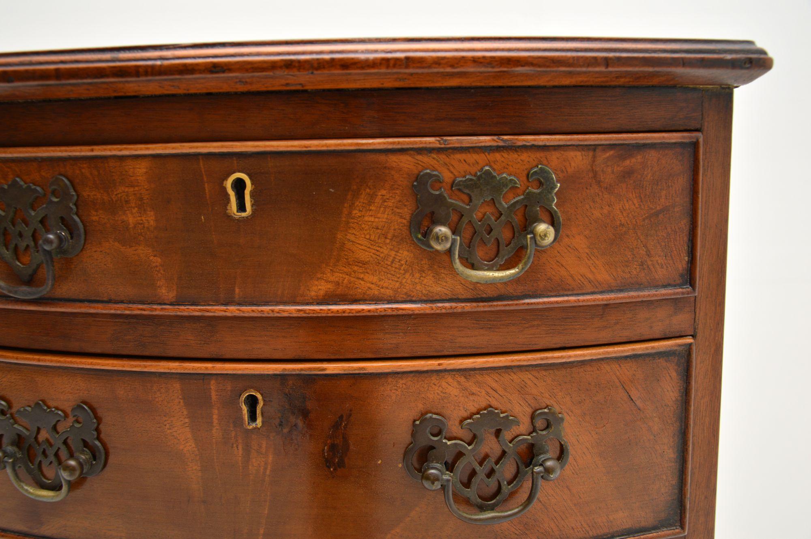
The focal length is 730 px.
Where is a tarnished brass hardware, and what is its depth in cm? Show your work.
Position in the image: (490, 470)
Endpoints: (403, 465), (567, 454)
Size in the image = sqrt((567 - 403)^2 + (465 - 454)^2) = 164 px
Actual size ≈ 8.8 cm
Depth = focal length * actual size / size in the image = 730 * 8.8 / 164 = 39.2 cm
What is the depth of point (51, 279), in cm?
37.0
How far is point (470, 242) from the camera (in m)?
0.369
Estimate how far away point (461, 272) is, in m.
0.359
